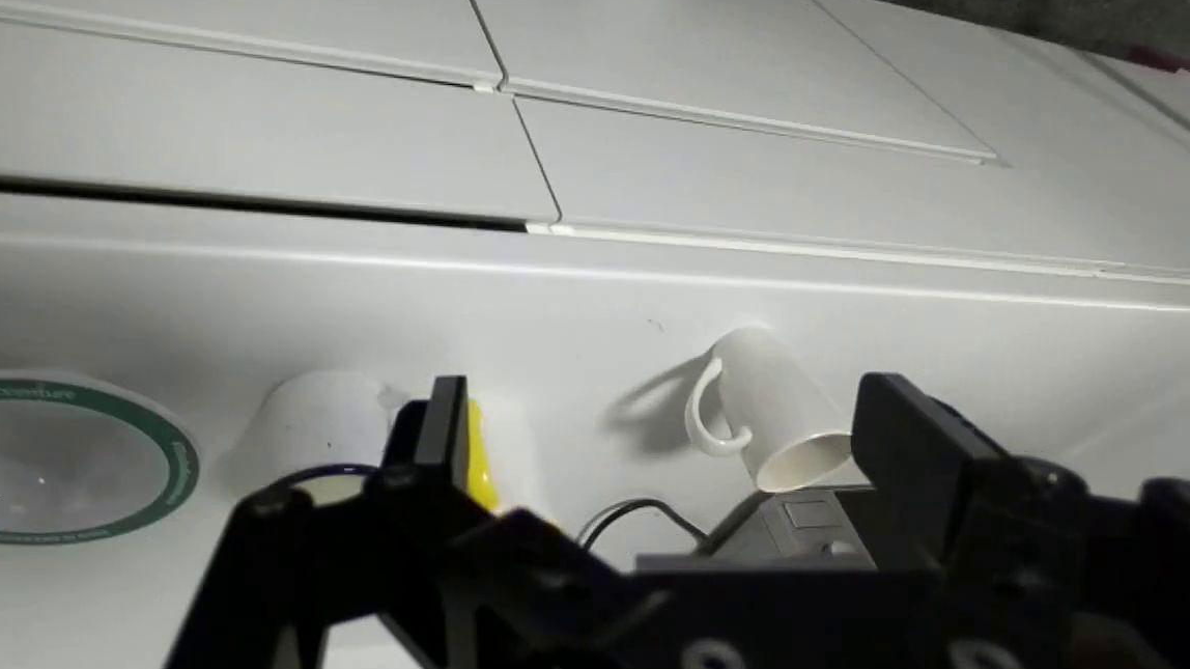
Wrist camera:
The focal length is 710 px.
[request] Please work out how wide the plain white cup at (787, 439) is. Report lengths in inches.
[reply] Around 4.1 inches
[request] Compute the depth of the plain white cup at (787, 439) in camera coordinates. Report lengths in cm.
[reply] Around 43.8 centimeters
